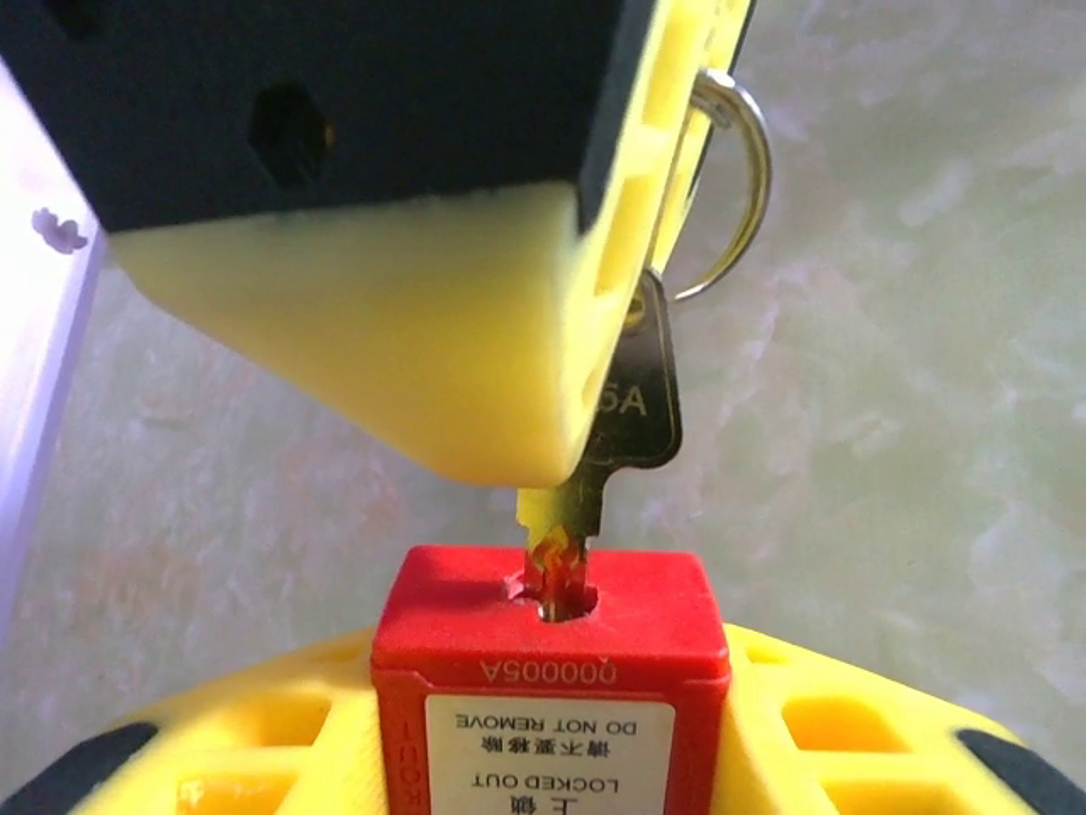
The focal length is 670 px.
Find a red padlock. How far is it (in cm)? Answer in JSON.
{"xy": [552, 656], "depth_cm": 6.9}
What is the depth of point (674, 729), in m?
0.071
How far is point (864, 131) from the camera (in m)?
0.237
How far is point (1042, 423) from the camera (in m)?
0.188
